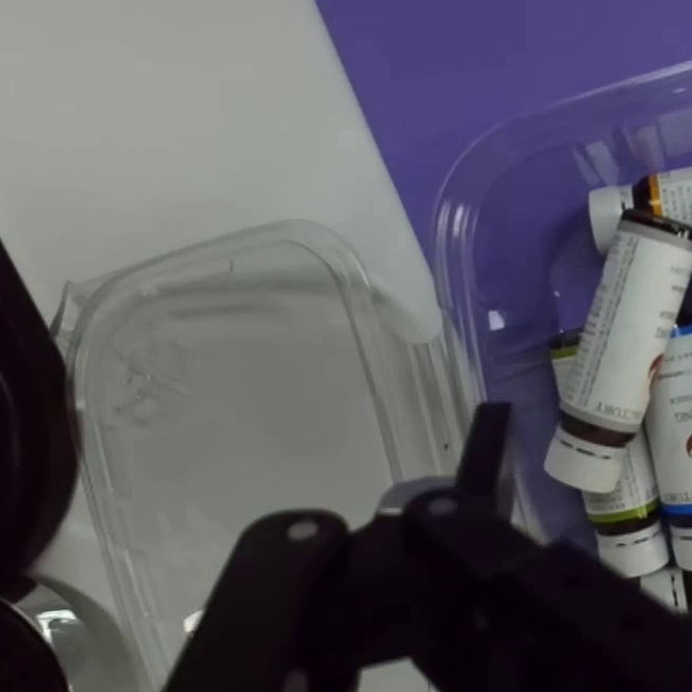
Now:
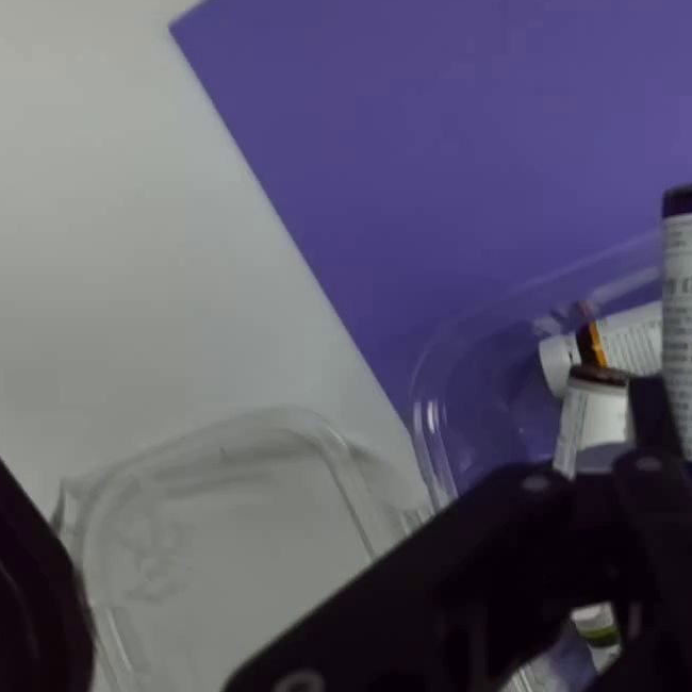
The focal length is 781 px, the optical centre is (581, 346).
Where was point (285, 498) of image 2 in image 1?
[293, 333]
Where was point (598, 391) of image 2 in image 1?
[651, 236]
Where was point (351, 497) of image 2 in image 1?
[363, 341]
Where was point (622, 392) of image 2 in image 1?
[680, 244]
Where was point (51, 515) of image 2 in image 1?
[51, 320]
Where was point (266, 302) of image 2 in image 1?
[299, 114]
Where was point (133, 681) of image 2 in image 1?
[113, 505]
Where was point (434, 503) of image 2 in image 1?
[450, 354]
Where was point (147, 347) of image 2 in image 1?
[168, 149]
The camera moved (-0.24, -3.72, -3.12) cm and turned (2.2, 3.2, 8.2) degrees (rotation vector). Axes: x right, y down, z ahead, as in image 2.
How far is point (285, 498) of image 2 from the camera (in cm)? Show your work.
In image 1: (293, 333)
Lens distortion: small
Without the rotation = (293, 333) rotated by (-2.2, -3.2, -8.2) degrees = (245, 408)
Parallax in y = 408 - 498 = -90 px
Pixels from centre = 408 - 346 = 62 px
Depth = (focal length · move down - pixels from centre · move ahead) / parallax = (781 · (-3.72) - 62 · (-3.12)) / (-90) = (-2905.32 - (-193.44)) / (-90) = -2711.88 / (-90) = 30.1 cm
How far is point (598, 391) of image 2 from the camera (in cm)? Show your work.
In image 1: (651, 236)
Lens distortion: small
Without the rotation = (651, 236) rotated by (-2.2, -3.2, -8.2) degrees = (593, 261)
Parallax in y = 261 - 391 = -130 px
Pixels from centre = 261 - 346 = -85 px
Depth = (focal length · move down - pixels from centre · move ahead) / parallax = (781 · (-3.72) - (-85) · (-3.12)) / (-130) = (-2905.32 - 265.2) / (-130) = -3170.52 / (-130) = 24.4 cm
